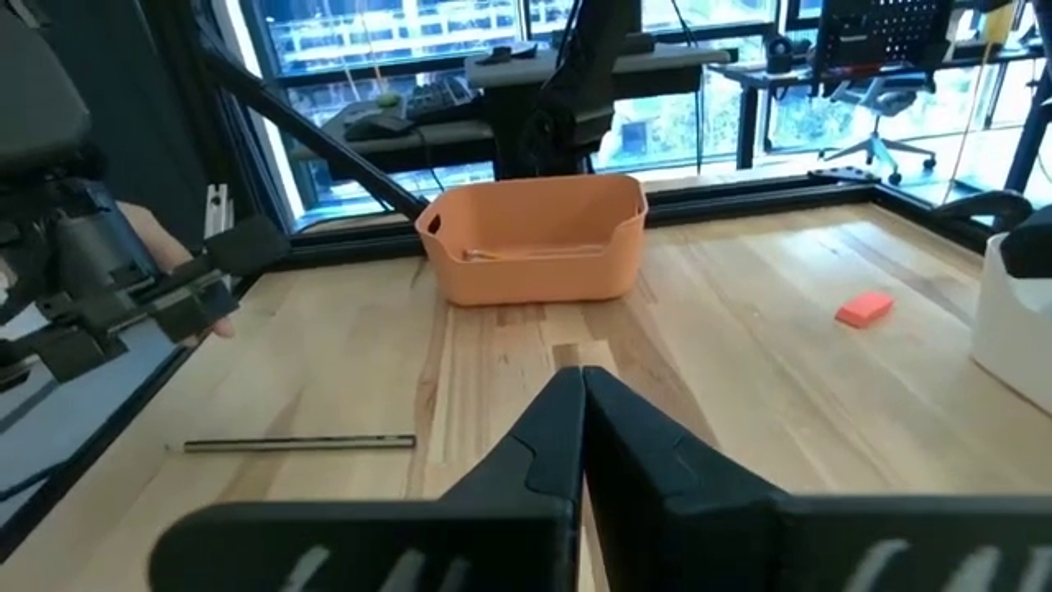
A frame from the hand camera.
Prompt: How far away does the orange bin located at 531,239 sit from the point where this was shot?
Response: about 589 mm

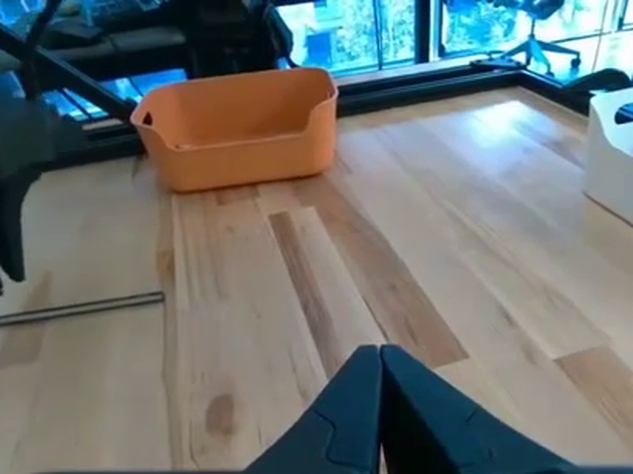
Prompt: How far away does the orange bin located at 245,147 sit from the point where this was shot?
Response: about 494 mm

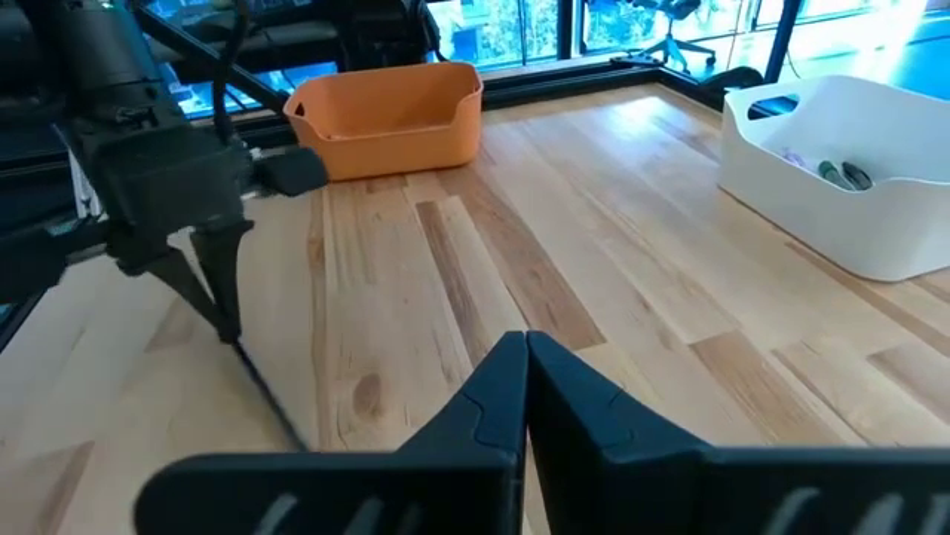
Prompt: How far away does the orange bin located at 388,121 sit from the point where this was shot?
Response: about 611 mm

